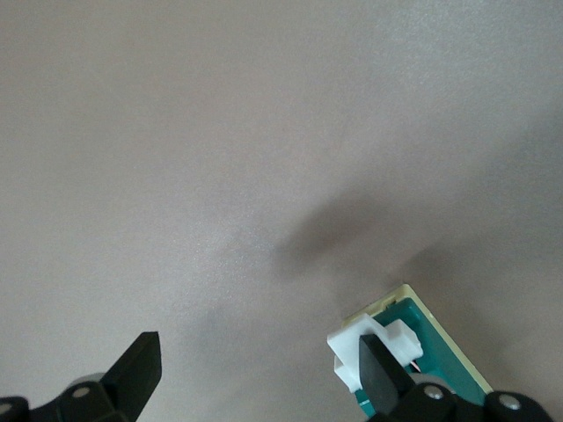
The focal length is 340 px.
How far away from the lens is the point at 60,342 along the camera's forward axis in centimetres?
27.6

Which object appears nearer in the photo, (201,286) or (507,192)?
(507,192)

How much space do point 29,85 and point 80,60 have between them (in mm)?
50

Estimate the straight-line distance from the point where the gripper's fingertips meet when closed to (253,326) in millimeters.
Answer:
56

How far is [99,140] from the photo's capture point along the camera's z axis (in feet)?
0.737

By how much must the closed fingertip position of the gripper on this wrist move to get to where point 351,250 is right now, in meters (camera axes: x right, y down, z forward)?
(0.048, -0.039, 0.024)

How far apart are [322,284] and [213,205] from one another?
0.081 metres

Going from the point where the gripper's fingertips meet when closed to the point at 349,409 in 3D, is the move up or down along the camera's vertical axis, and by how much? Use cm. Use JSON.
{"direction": "down", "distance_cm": 6.2}

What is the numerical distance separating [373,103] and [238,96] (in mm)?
73

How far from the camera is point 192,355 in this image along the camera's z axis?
0.237 metres

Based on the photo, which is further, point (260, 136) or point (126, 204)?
point (126, 204)

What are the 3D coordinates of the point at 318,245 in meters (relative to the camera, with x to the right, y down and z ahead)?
(0.019, 0.019, 0.193)

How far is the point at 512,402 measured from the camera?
9.3 centimetres

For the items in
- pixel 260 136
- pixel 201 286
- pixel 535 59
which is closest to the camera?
pixel 535 59

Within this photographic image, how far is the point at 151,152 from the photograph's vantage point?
21.4cm

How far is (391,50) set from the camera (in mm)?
162

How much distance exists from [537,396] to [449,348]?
0.056 meters

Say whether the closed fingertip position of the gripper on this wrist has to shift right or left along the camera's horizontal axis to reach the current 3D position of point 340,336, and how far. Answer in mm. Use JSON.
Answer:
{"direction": "right", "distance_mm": 37}

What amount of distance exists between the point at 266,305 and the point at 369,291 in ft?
0.209

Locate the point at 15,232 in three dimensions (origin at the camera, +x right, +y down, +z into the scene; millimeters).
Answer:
(-212, 16, 267)

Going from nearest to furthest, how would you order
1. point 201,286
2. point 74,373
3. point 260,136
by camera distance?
point 260,136 → point 201,286 → point 74,373

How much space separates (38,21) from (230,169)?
6.48 inches

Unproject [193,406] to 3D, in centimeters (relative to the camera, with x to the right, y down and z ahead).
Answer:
(-6.6, 14.2, 24.7)

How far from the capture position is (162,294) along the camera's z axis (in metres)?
0.235

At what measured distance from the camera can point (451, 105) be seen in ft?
0.521

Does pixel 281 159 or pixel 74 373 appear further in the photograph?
pixel 74 373

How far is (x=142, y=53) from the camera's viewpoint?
20.3 centimetres
